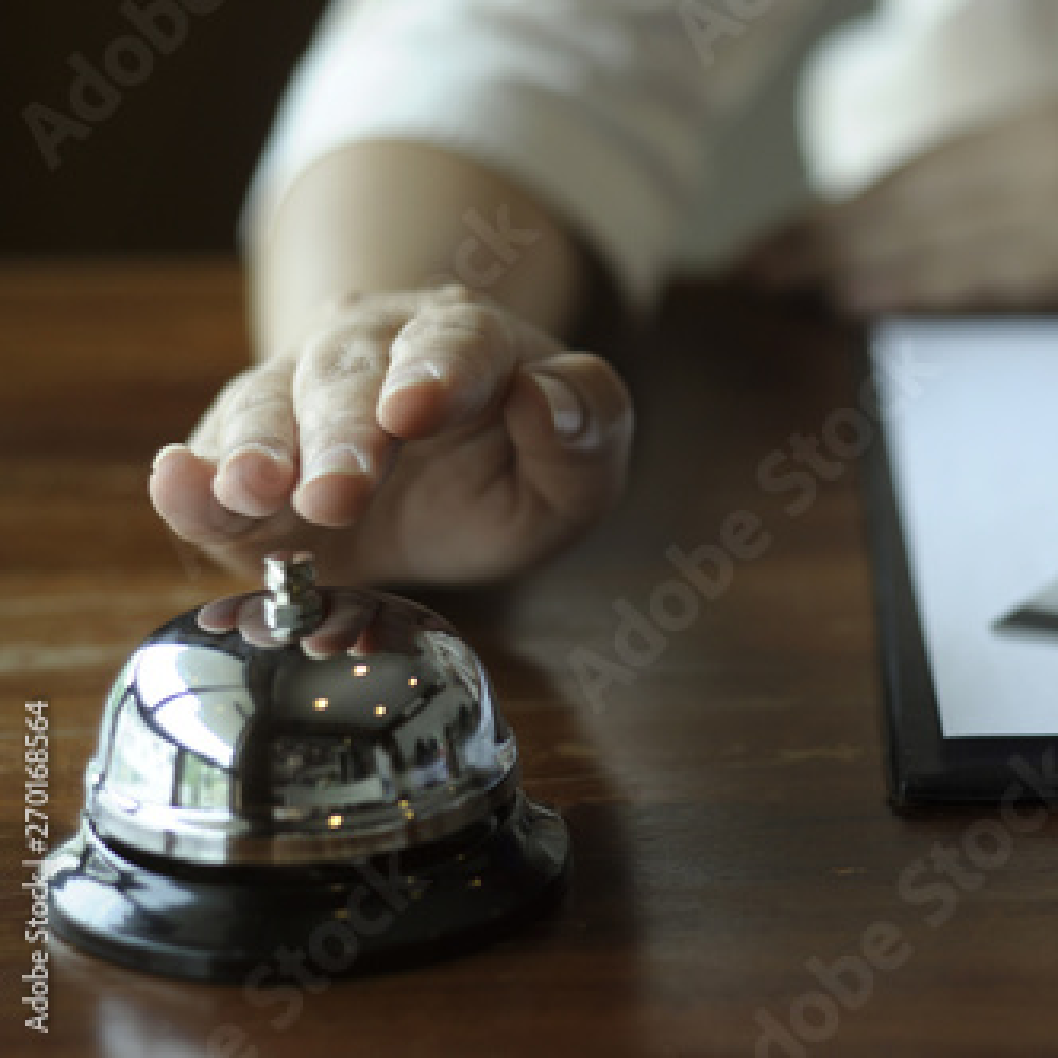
Depth to the bell base located at (310, 903), please. Answer in a sentence.
Along the camera's viewing axis, the bell base located at (310, 903) is 46 centimetres out.
Which one is deeper in the image, the spot at pixel (584, 482) or the silver call bell located at (301, 795)? Answer in a sentence.
From the camera's viewpoint, the farther of the silver call bell located at (301, 795) and the spot at pixel (584, 482) is the spot at pixel (584, 482).
In this picture, how far from the camera is the spot at pixel (259, 900)? Answer in a sentence.
The spot at pixel (259, 900) appears at a camera distance of 46 centimetres.
